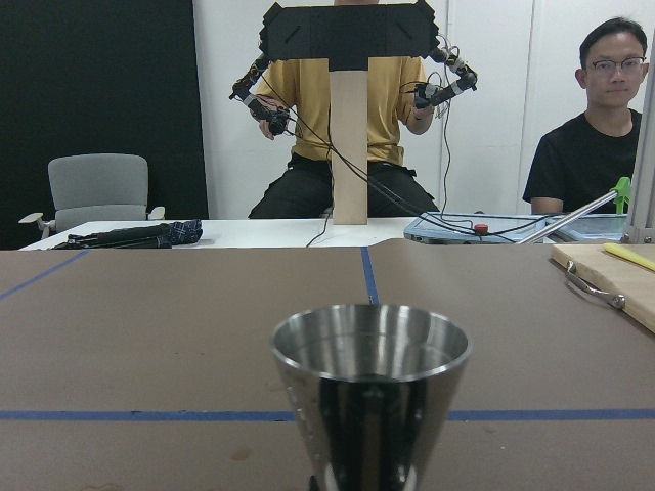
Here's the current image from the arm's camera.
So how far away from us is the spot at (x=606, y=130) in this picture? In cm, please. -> 151.1cm.
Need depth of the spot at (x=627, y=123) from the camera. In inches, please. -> 59.1in.
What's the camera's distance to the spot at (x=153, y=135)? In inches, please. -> 91.2in.
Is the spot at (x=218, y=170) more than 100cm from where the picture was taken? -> Yes.
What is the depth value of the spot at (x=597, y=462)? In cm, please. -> 25.4cm.
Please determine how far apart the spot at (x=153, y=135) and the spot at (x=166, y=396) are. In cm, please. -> 222.2cm.
